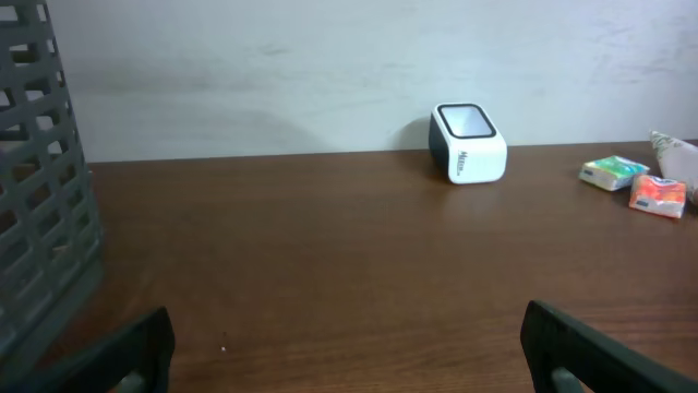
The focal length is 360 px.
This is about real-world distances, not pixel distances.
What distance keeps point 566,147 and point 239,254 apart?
1.982 ft

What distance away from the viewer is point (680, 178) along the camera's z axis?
52.8 centimetres

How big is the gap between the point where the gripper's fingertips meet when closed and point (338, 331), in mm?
219

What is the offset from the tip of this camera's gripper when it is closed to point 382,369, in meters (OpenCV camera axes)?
(0.026, 0.097, 0.173)

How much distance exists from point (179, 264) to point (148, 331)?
321 mm

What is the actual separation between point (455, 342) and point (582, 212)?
29.1 cm

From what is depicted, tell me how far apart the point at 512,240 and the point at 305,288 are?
24.1cm

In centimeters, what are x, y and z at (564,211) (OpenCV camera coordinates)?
(28.1, 1.8, 45.9)

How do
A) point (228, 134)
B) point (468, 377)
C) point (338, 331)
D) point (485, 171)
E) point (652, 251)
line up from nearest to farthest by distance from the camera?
point (468, 377), point (338, 331), point (652, 251), point (485, 171), point (228, 134)

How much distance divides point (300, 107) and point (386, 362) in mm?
440

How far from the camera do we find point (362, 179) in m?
0.540

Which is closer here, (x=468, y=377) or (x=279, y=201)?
(x=468, y=377)

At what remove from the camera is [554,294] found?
0.334 m

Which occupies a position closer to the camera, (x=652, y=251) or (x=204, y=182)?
(x=652, y=251)

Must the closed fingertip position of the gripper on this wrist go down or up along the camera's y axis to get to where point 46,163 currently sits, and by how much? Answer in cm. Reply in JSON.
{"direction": "up", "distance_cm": 5.9}

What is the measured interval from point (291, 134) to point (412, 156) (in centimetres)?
21.3

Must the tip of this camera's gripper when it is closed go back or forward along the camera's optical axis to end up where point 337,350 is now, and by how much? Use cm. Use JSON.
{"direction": "forward", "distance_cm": 18.8}

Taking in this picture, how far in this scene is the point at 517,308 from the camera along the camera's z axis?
319 millimetres

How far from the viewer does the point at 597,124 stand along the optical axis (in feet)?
2.155

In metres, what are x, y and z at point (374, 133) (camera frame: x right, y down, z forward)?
(0.045, -0.112, 0.626)

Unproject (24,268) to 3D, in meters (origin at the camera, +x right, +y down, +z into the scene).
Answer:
(-0.231, 0.050, 0.250)

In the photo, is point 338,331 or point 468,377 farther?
point 338,331

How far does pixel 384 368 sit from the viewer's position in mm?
269

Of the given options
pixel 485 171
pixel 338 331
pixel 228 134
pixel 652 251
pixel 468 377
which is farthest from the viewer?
pixel 228 134

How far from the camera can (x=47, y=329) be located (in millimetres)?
281

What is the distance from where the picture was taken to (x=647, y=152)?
62.9 centimetres

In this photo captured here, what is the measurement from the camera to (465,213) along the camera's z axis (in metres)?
0.458
